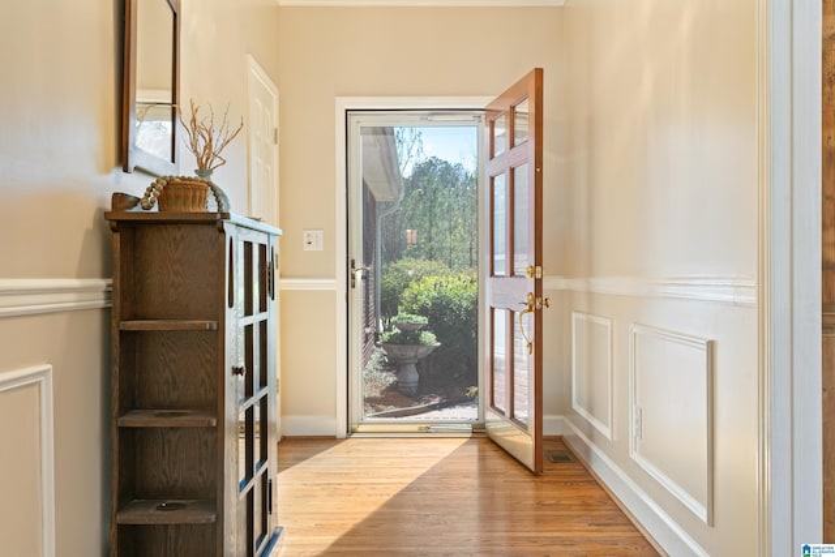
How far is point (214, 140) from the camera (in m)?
2.454
